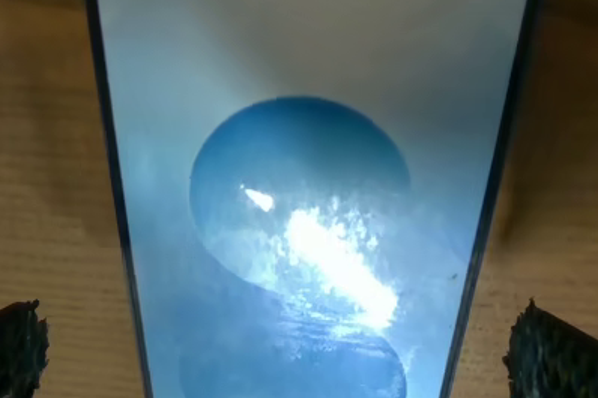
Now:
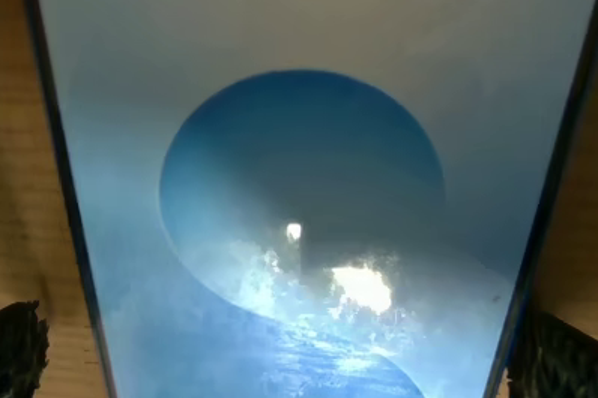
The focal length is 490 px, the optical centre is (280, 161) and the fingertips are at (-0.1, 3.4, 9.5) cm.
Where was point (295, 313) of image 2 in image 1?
[295, 288]
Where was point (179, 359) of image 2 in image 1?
[200, 326]
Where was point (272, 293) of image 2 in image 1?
[276, 271]
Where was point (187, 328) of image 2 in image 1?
[206, 299]
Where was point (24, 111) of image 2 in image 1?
[84, 126]
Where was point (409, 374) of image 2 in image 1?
[387, 340]
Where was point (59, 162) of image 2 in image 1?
[111, 171]
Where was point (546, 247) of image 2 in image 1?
[495, 238]
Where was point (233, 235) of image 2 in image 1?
[246, 223]
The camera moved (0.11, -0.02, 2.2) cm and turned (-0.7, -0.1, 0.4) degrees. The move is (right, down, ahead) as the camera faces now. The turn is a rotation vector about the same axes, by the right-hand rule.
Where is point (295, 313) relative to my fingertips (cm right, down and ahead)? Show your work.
In image 1: (295, 288)
Lens distortion: small
Corrected for the turn = (295, 288) rotated by (0.7, 0.1, -0.4) degrees = (297, 282)
Disparity in y = 282 - 313 = -31 px
Pixels from centre = 282 - 161 = 121 px
Depth = (focal length * move down - pixels from centre * move ahead) / disparity = (490 * (-0.02) - 121 * 2.2) / (-31) = (-9.8 - 266.2) / (-31) = -276 / (-31) = 8.9 cm
Right of the camera = (x - centre x) * depth / focal length = (295 - 280) * 8.9 / 490 = 0.3 cm
Down from the camera = (y - centre y) * depth / focal length = (313 - 161) * 8.9 / 490 = 2.8 cm
From the fingertips = (right, down, depth) - fingertips = (0.3, 2.8, 8.9) - (-0.1, 3.4, 9.5) = (0.4, -0.6, -0.6) cm
Would the fingertips close on that exact spot? yes
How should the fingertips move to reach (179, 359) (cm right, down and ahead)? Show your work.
In image 1: (200, 326)
Lens distortion: small
Corrected for the turn = (200, 326) rotated by (0.7, 0.1, -0.4) degrees = (202, 320)
Disparity in y = 320 - 359 = -39 px
Pixels from centre = 320 - 161 = 159 px
Depth = (focal length * move down - pixels from centre * move ahead) / disparity = (490 * (-0.02) - 159 * 2.2) / (-39) = (-9.8 - 349.8) / (-39) = -359.6 / (-39) = 9.2 cm
Right of the camera = (x - centre x) * depth / focal length = (179 - 280) * 9.2 / 490 = -1.9 cm
Down from the camera = (y - centre y) * depth / focal length = (359 - 161) * 9.2 / 490 = 3.7 cm
From the fingertips = (right, down, depth) - fingertips = (-1.9, 3.7, 9.2) - (-0.1, 3.4, 9.5) = (-1.8, 0.3, -0.3) cm
Would the fingertips close on that exact spot? yes
